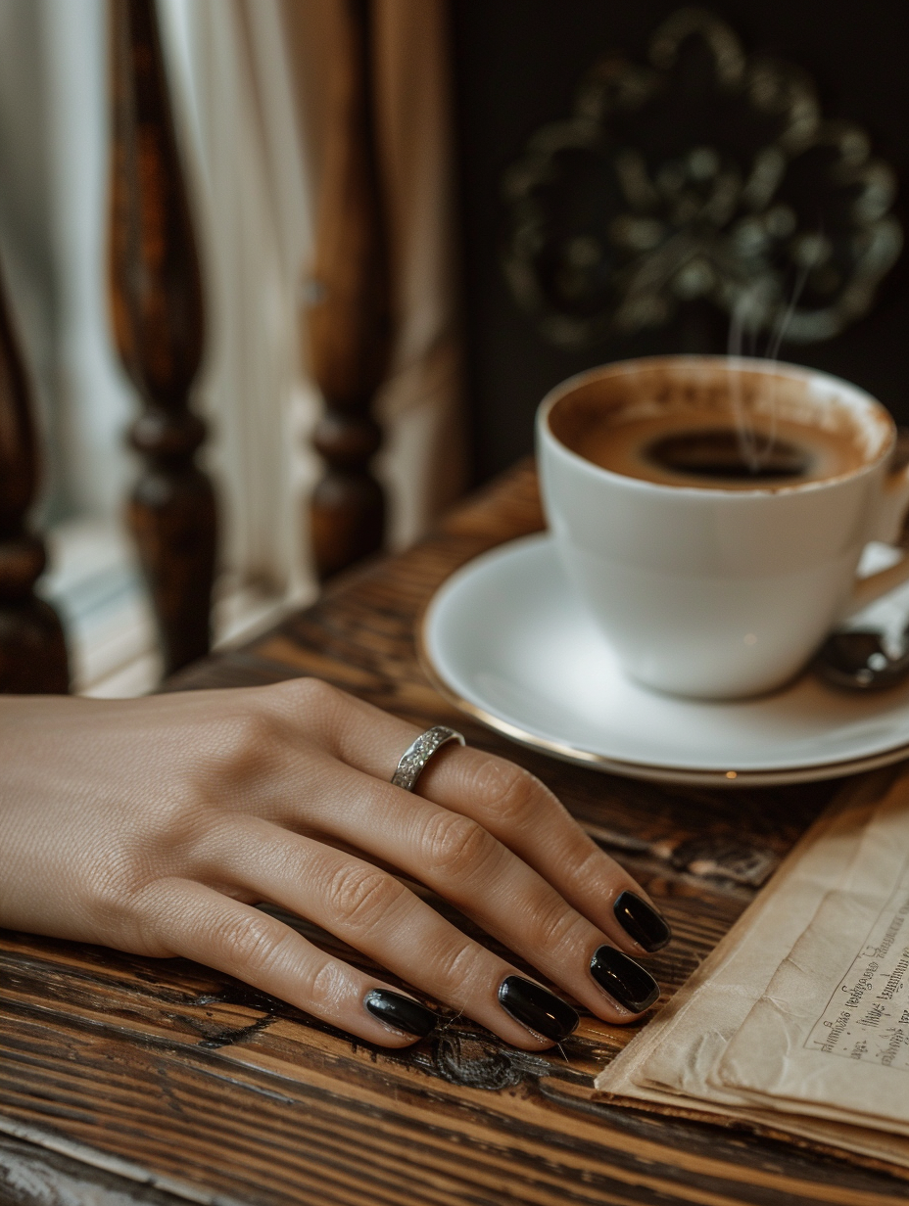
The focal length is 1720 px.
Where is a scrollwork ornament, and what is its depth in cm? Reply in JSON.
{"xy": [696, 197], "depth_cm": 72.6}
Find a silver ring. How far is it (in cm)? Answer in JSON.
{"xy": [422, 755], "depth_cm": 33.6}
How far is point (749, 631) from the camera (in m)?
0.386
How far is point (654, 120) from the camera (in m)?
0.722
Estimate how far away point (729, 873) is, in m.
0.353
